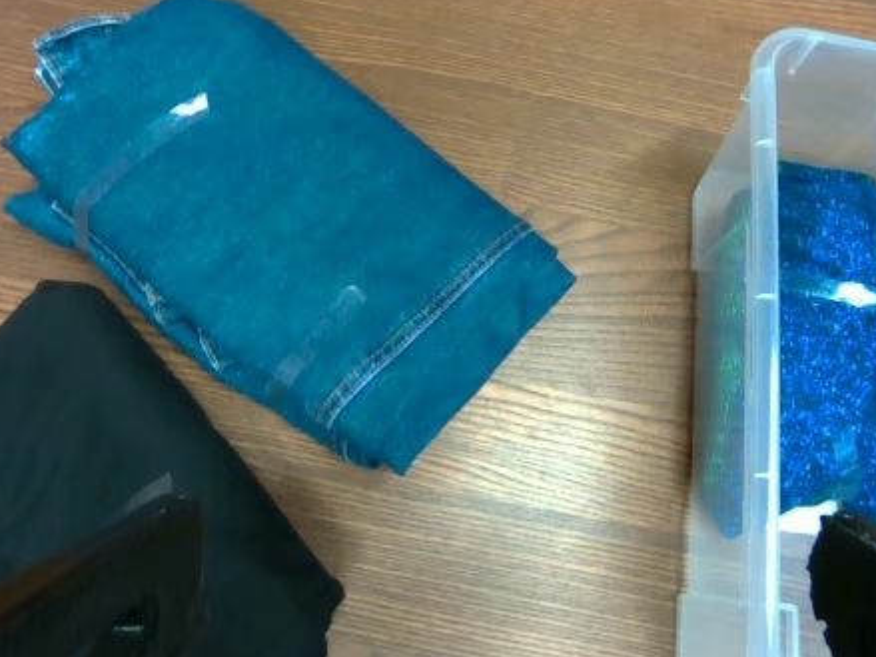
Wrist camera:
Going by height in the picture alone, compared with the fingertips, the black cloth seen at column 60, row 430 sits higher.
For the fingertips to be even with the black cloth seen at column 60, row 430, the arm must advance 192 mm.
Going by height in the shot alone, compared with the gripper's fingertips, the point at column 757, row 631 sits lower.
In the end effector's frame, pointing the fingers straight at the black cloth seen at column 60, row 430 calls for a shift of 230 mm left and 129 mm down.
